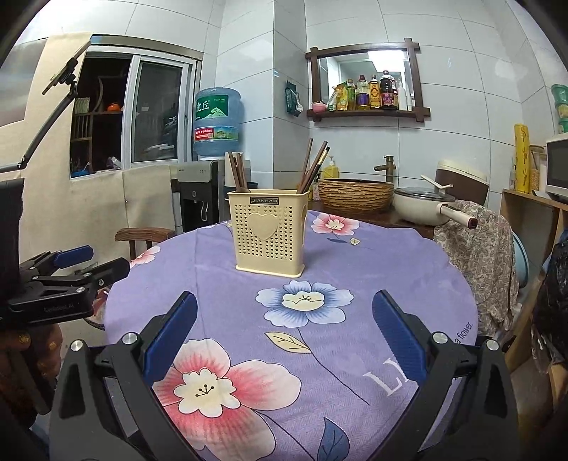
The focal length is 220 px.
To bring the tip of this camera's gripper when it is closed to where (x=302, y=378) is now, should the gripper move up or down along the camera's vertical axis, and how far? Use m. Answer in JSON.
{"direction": "down", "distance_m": 0.112}

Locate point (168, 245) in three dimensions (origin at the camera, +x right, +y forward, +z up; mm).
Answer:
(-327, 557, -46)

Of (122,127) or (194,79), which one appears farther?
(194,79)

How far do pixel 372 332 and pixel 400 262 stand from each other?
0.788 feet

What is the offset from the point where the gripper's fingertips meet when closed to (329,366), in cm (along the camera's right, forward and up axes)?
(4.7, 6.3, -10.7)

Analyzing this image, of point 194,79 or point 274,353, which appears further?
point 194,79

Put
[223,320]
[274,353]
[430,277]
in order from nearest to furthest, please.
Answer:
[274,353]
[223,320]
[430,277]

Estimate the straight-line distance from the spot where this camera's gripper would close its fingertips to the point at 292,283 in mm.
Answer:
257

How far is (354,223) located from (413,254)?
0.870 feet

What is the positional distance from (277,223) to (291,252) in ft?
0.19

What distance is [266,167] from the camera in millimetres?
1145

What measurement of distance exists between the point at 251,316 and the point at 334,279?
6.79 inches

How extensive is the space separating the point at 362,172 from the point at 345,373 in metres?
1.25

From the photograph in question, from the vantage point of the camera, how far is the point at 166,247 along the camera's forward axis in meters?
0.54

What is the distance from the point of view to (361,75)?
1000 mm

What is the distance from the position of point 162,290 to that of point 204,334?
146 millimetres

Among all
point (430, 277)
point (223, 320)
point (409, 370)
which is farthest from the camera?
point (430, 277)

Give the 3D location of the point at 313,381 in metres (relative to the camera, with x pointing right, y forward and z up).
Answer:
(0.029, 0.175, -0.149)

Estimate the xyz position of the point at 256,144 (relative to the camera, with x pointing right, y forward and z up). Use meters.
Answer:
(-0.151, 1.145, 0.466)

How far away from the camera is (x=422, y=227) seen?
73.4 cm

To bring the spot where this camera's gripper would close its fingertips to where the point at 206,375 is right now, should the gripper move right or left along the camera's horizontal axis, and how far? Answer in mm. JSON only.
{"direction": "left", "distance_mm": 82}

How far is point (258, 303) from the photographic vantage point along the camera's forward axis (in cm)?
32.1

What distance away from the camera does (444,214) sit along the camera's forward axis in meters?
0.63

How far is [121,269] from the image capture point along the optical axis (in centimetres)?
15.1

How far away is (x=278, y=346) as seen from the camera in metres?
0.23

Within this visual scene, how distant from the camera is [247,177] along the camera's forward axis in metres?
1.21

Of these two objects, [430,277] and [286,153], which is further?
[286,153]
